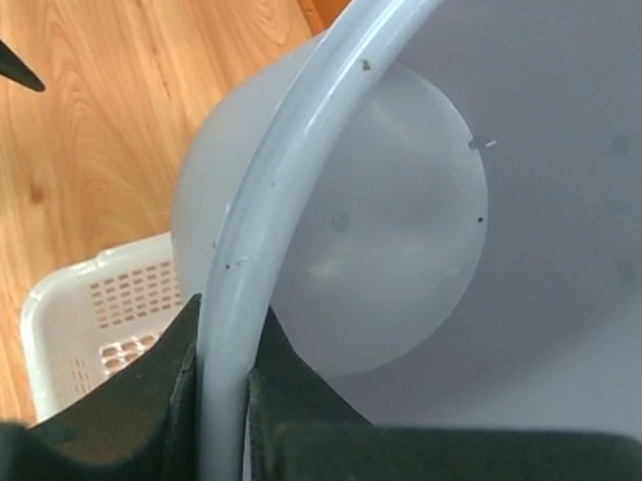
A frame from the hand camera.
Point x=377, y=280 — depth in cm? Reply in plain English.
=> It's about 19.4 centimetres away.
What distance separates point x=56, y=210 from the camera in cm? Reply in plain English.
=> 55.4 centimetres from the camera.
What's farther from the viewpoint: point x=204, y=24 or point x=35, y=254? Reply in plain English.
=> Point x=204, y=24 is further away.
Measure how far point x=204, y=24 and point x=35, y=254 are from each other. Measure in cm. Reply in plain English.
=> It's about 28.0 centimetres.
